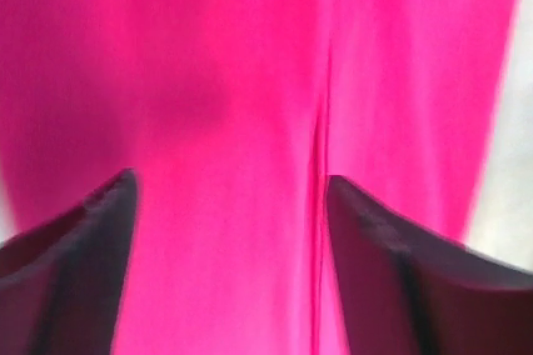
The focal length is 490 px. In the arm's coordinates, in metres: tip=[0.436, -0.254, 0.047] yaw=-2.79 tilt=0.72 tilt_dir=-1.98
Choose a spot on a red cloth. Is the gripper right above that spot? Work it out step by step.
Red cloth: at (242, 9)
Spot straight below the gripper: (192, 146)
Offset right in the image: about 0.018 m
Offset up in the image: about 0.047 m
Image right, in the arm's axes = (cos(yaw), sin(yaw)) = (cos(-2.79), sin(-2.79)) = (-0.939, -0.344)
Image up, in the arm's axes = (-sin(yaw), cos(yaw)) = (0.344, -0.939)
Move = offset right * image right + offset up * image up = 0.018 * (-0.939, -0.344) + 0.047 * (0.344, -0.939) = (-0.001, -0.050) m
Goal = tip + move = (0.436, -0.254) + (-0.001, -0.050) = (0.435, -0.304) m
Distance to move = sqrt((-0.001)^2 + (-0.050)^2) = 0.050 m
Lined up (within 0.02 m)? 0.050 >= 0.02, so no
